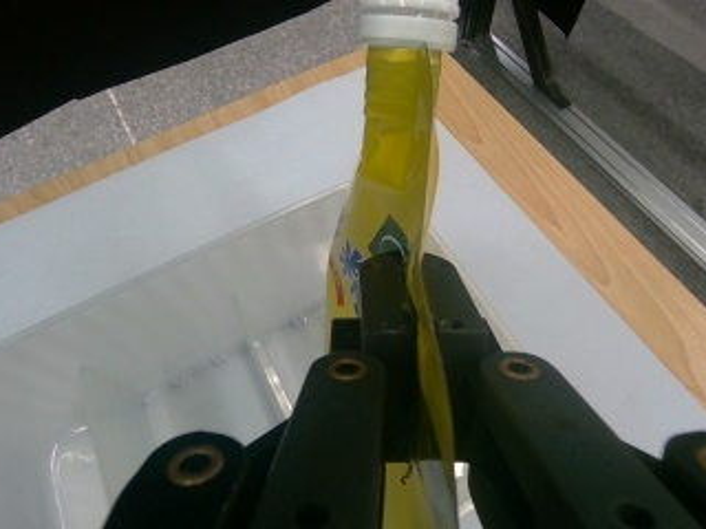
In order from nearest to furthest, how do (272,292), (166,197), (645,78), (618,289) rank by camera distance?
1. (272,292)
2. (618,289)
3. (166,197)
4. (645,78)

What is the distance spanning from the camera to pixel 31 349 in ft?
0.680

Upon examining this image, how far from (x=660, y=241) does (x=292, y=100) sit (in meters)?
1.007

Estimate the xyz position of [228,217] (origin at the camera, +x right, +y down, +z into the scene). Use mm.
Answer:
(-87, -33, 338)

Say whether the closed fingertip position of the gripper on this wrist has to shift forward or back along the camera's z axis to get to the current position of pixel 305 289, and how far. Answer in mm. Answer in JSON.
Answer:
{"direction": "forward", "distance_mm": 161}

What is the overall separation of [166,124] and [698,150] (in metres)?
1.348

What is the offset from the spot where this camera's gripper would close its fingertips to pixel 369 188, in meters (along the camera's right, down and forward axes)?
(-0.006, -0.027, 0.019)

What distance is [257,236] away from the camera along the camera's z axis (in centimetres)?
22.4

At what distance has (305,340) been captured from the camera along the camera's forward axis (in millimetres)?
285

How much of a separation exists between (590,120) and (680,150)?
0.732 ft

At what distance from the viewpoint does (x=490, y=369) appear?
0.070 m

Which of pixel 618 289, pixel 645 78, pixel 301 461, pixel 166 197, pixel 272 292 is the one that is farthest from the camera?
pixel 645 78

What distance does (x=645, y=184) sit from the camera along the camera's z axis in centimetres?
109.9

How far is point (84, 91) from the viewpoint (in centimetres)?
113.4

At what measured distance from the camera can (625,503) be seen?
0.153ft

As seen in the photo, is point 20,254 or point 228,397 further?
point 20,254

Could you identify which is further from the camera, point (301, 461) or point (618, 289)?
point (618, 289)

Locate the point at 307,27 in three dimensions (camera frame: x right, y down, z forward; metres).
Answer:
(-0.134, -0.708, 1.427)

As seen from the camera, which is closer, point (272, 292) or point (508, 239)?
point (272, 292)

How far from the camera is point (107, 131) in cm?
128.1

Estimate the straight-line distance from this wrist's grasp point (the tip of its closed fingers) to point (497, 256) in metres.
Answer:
0.213

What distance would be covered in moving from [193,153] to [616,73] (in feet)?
4.321

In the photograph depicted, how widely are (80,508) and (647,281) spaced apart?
1.194 ft

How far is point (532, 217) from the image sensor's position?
1.122 feet

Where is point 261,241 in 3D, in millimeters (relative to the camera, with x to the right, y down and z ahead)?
(-43, -11, 227)

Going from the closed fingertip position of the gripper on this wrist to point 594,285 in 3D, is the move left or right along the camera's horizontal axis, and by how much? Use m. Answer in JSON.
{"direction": "right", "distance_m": 0.150}

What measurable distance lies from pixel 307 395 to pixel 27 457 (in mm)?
251
